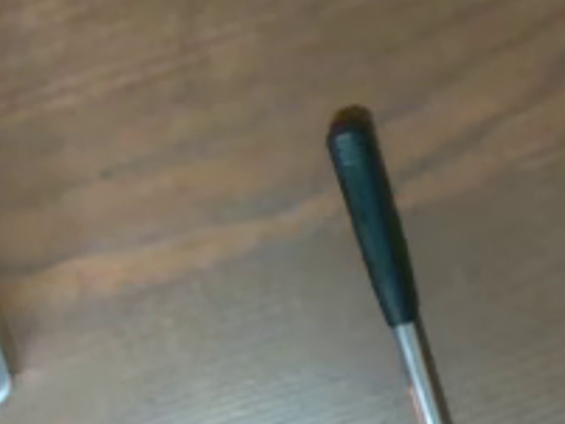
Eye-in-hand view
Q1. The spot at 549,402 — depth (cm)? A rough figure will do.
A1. about 36 cm

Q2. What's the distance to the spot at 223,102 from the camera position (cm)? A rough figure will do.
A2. about 38 cm

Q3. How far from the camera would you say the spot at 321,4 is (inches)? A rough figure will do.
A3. about 15 in

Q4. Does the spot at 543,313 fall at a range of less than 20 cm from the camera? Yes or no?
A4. no

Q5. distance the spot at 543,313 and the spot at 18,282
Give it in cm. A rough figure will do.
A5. about 21 cm

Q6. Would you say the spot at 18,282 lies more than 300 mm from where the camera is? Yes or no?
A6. yes

